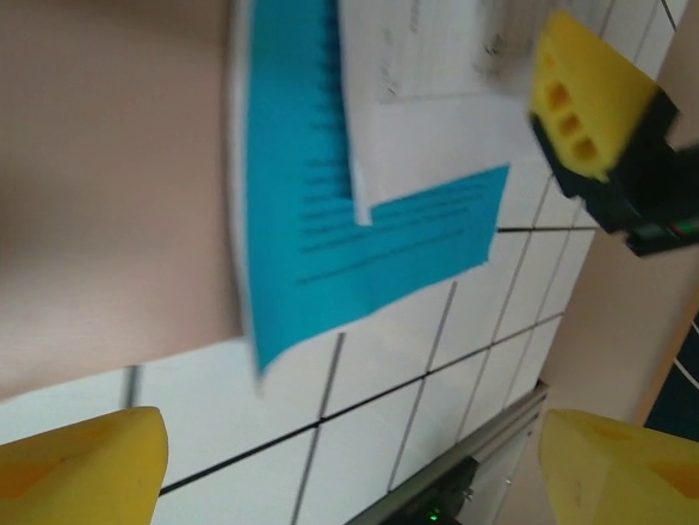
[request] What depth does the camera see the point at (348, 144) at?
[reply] 175 millimetres
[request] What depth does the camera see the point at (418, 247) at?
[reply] 241 millimetres
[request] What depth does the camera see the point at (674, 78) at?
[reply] 509 millimetres
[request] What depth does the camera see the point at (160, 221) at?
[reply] 133 millimetres
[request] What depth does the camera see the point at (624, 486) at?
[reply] 67 millimetres
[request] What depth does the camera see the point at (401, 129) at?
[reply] 195 millimetres
